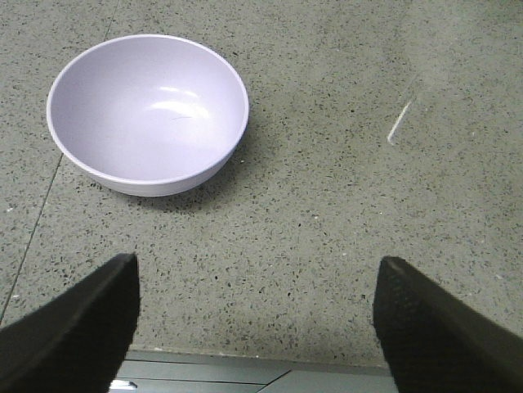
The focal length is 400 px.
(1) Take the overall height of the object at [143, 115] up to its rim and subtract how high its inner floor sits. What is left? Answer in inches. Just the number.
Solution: 1.9
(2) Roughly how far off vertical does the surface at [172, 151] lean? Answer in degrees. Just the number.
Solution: 86
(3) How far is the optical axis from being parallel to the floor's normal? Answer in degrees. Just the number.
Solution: 30
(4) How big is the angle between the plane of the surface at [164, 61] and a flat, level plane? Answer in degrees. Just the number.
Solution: 63
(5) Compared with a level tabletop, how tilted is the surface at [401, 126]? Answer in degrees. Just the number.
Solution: 0
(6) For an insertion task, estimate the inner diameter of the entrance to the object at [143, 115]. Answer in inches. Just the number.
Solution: 5.0
